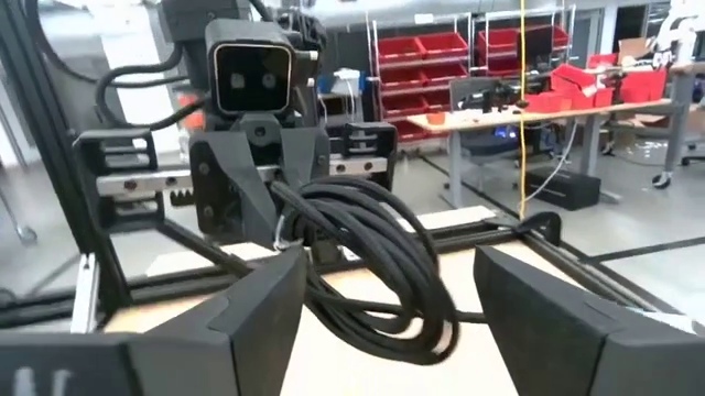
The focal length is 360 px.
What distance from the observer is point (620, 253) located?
6.295 ft

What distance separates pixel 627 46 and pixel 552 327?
3.77 m

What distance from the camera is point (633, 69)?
2.40 m

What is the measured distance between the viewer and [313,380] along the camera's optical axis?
0.40m

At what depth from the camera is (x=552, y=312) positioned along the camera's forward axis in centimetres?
6.9

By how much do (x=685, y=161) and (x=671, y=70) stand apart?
1.26m

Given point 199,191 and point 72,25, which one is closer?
point 199,191

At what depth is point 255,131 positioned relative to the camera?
218 mm

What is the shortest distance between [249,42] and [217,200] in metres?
0.10

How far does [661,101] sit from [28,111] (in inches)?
121.89

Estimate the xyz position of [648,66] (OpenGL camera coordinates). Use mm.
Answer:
(2038, 915, -2433)

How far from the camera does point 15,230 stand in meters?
2.91

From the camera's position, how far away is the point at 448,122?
2.27 meters

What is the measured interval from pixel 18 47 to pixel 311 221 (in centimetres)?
53.4

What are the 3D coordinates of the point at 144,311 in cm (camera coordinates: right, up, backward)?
(-32.4, -17.6, -54.6)

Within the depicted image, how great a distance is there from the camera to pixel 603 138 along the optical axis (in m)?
3.54

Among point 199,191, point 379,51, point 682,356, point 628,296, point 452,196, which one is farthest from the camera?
point 379,51

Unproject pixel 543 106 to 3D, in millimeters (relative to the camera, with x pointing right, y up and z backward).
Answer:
(1238, 604, -2302)

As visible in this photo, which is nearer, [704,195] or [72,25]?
[704,195]

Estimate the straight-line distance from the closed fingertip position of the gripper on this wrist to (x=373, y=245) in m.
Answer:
0.01

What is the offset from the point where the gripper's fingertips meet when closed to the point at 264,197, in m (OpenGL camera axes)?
(-0.055, 0.019, -0.069)

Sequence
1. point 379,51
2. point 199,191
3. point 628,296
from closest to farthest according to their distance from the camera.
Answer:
1. point 199,191
2. point 628,296
3. point 379,51

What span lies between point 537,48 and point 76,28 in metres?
4.64

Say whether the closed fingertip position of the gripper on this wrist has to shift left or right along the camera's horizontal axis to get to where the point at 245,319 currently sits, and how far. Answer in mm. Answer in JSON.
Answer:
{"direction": "left", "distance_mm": 30}

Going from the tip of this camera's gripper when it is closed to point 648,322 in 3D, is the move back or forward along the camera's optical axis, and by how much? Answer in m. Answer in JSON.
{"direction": "back", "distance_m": 0.049}

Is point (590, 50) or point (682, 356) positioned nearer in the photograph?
point (682, 356)

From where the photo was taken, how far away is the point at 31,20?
451 millimetres
